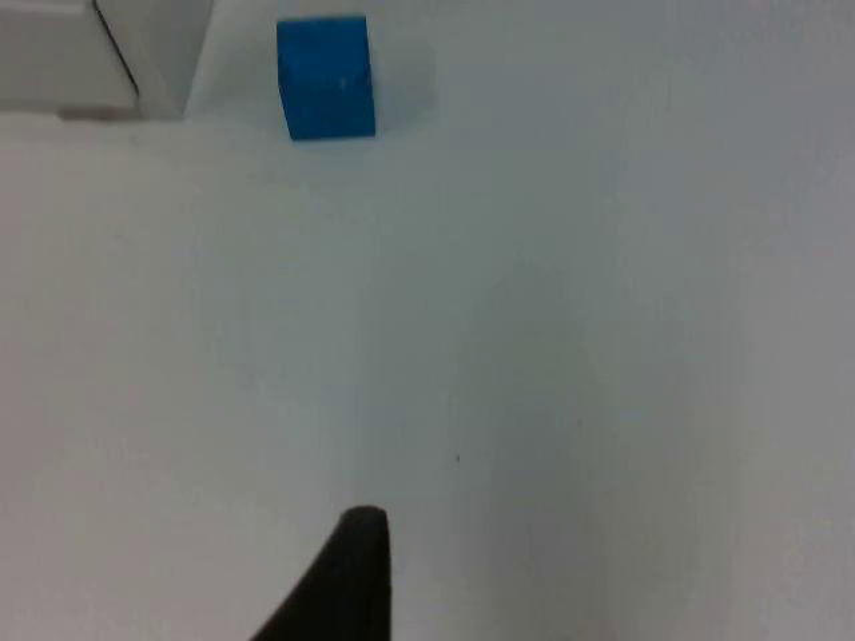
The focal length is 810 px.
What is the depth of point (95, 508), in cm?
38.0
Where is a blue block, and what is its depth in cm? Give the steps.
Pixel: (325, 60)
Edge pixels: (279, 82), (371, 74)
Span in pixels = sqrt((371 - 279)^2 + (82 - 74)^2) = 92 px
Physical span ≈ 4.8 cm
Distance = focal length * physical span / span in pixels = 810 * 4.8 / 92 = 42.3 cm
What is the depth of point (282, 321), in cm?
42.2
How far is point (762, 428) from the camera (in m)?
0.397
